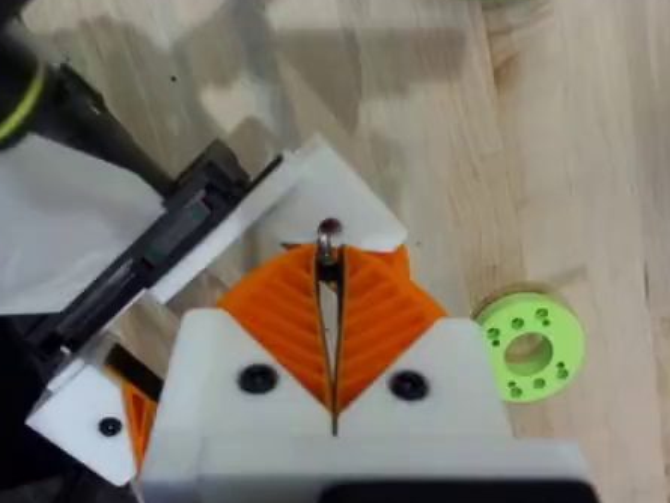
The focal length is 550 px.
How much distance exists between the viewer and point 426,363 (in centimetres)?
14.5

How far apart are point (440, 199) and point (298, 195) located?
0.702 ft

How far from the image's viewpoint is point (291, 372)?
142 mm

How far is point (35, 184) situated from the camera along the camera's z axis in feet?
0.467

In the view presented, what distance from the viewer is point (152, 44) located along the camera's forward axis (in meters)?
0.353

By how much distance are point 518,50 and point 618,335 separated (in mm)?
241

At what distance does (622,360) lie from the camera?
18.04 inches

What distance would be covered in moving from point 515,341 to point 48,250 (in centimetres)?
36.8

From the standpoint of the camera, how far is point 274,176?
0.656 feet

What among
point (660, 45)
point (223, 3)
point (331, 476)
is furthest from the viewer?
point (660, 45)

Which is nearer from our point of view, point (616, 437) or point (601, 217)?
point (601, 217)

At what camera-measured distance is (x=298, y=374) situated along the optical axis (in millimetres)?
143

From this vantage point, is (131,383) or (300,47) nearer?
(131,383)

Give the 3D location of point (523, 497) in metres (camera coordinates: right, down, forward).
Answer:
(0.032, 0.042, 0.096)

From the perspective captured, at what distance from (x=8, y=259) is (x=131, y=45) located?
0.805ft

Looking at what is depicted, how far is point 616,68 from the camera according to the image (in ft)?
1.252

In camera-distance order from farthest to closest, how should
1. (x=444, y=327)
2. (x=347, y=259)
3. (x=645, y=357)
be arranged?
(x=645, y=357)
(x=347, y=259)
(x=444, y=327)

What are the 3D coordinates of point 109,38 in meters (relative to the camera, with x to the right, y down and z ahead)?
(-0.146, -0.138, 0.350)

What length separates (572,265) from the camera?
1.401 ft

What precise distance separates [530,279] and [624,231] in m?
0.077

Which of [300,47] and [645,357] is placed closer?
[300,47]

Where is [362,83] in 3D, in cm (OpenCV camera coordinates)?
(1.8, -11.4, 37.1)

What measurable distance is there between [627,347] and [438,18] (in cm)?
30.1
